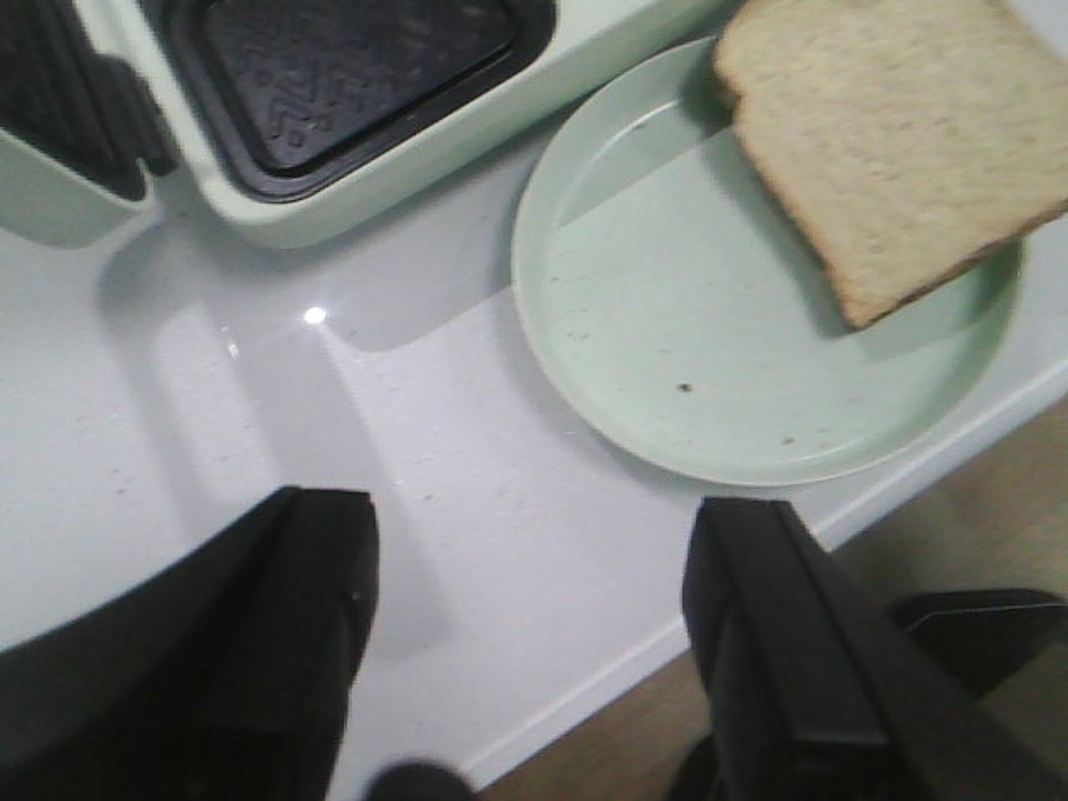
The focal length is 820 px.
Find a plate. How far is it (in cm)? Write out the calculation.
Position in the image: (680, 316)
Edge pixels: (540, 162), (936, 422)
Apparent size = √((936 − 540)² + (422 − 162)²) = 474 px
Actual size ≈ 17.9 cm
Distance = focal length × actual size / apparent size = 820 × 17.9 / 474 = 31.0 cm
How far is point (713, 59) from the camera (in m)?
0.345
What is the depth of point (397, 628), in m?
0.306
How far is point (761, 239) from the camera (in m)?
0.332
